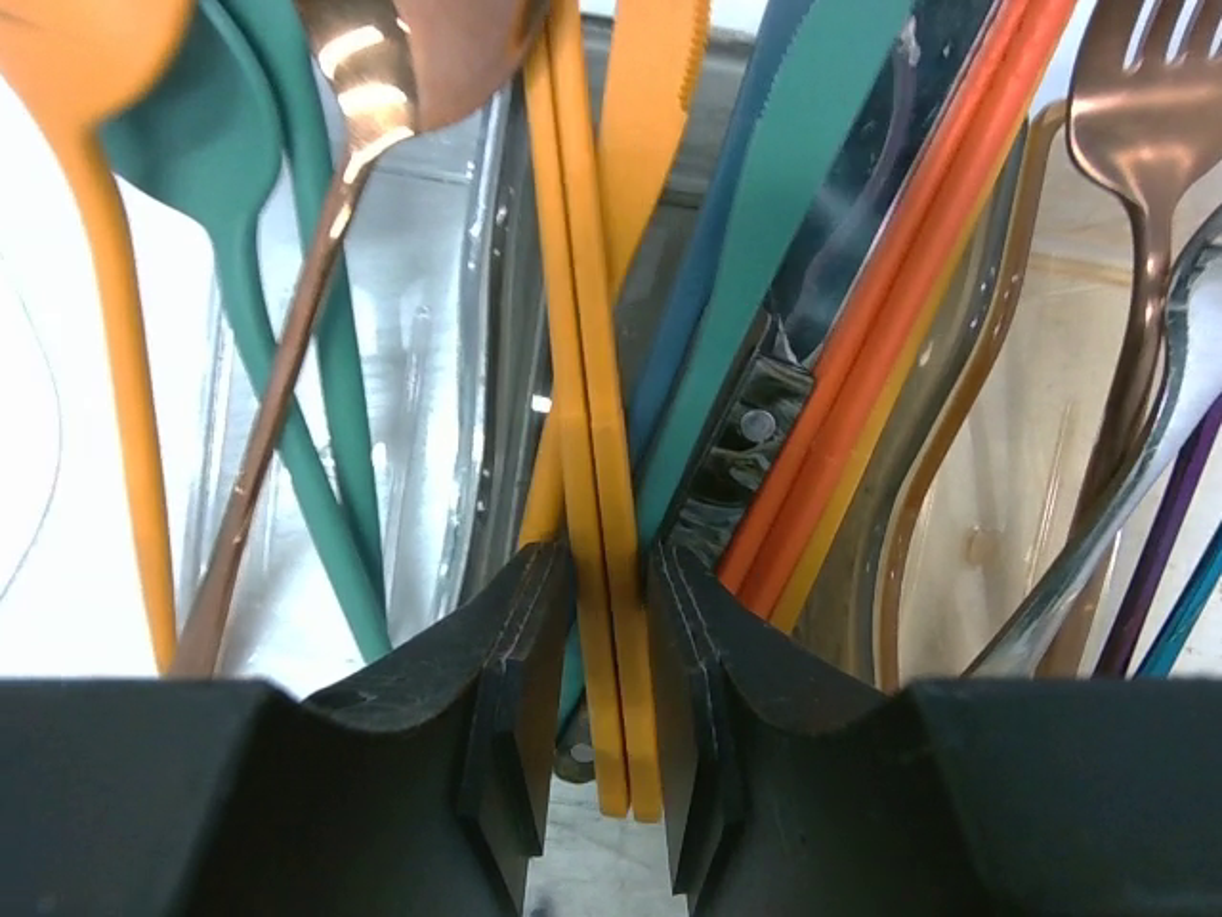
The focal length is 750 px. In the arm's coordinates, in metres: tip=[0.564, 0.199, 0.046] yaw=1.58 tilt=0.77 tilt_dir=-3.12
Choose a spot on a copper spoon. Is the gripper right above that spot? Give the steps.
Copper spoon: pixel (409, 65)
Going straight down, the gripper lands at: (592, 550)
Offset right in the image ≈ -0.023 m
Offset up in the image ≈ 0.074 m
Image right, in the arm's axes = (cos(yaw), sin(yaw)) = (cos(1.58), sin(1.58)) = (-0.009, 1.000)
Image up, in the arm's axes = (-sin(yaw), cos(yaw)) = (-1.000, -0.009)
Move = offset right × image right + offset up × image up = -0.023 × (-0.009, 1.000) + 0.074 × (-1.000, -0.009) = (-0.074, -0.024) m
Goal = tip + move = (0.564, 0.199) + (-0.074, -0.024) = (0.490, 0.175) m
Length of the move = √((-0.074)² + (-0.024)²) = 0.078 m
Lined up (within 0.02 m)? 0.078 ≥ 0.02, so no
